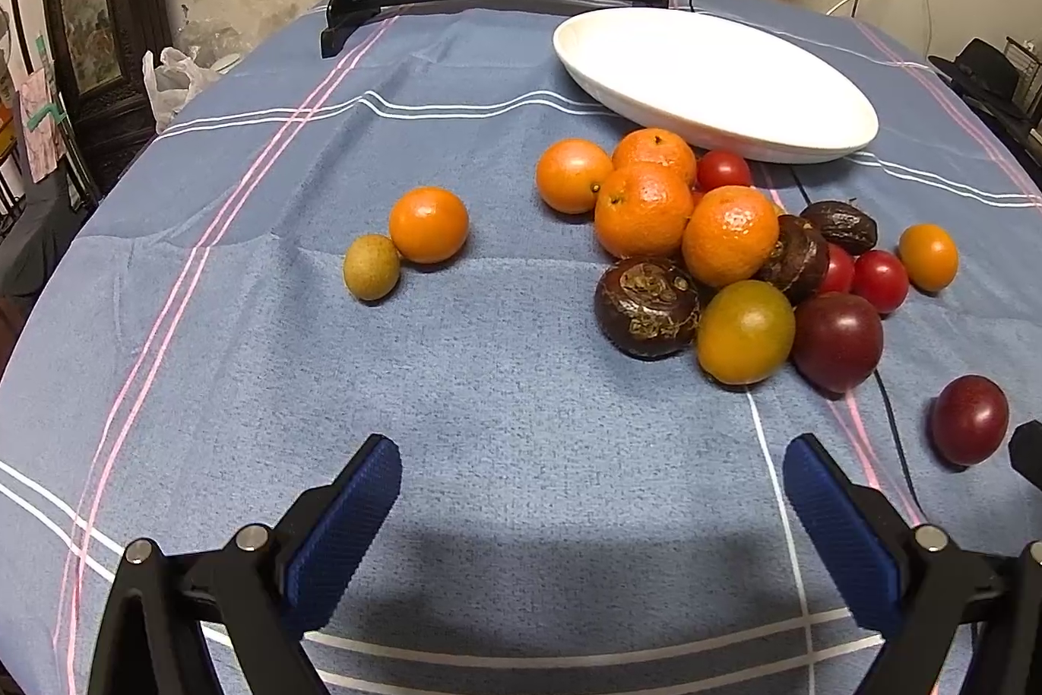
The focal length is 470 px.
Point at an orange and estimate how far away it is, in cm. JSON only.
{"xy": [730, 236], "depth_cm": 16.6}
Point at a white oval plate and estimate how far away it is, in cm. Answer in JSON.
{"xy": [717, 81], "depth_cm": 34.4}
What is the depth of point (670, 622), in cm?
12.0
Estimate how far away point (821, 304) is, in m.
0.17
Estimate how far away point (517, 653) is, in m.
0.11
